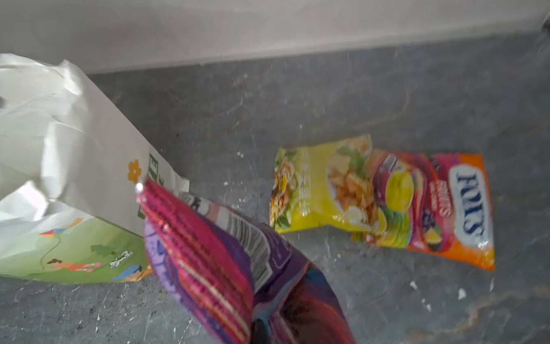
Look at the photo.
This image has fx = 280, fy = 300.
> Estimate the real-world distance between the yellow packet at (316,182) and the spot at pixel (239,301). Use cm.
I get 29 cm.
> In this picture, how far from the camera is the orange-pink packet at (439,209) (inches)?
About 13 in from the camera.
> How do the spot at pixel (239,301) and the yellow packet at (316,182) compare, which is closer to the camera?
The spot at pixel (239,301), I think.
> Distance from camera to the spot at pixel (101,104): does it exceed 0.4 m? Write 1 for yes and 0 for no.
0
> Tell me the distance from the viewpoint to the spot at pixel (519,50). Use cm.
46 cm, roughly.
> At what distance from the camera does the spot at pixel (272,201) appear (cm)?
Close to 40 cm.
